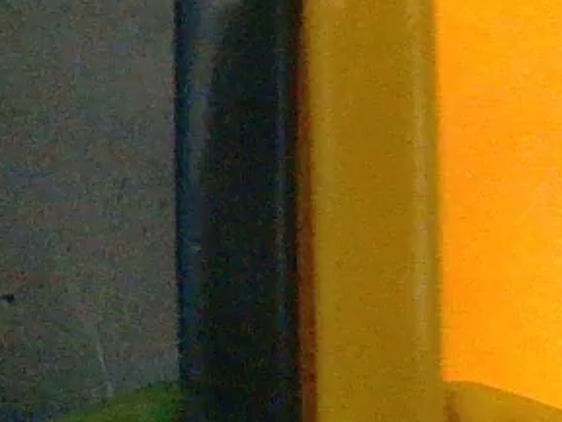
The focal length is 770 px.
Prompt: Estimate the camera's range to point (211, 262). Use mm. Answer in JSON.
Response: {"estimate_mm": 62}

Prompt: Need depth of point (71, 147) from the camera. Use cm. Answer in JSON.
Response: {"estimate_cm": 14.2}

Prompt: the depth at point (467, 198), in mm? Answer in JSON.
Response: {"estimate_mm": 133}

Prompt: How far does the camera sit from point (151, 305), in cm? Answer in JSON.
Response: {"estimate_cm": 14.5}

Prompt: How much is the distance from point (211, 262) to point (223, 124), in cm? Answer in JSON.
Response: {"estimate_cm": 1.1}

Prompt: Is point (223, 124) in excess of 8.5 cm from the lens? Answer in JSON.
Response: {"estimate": false}

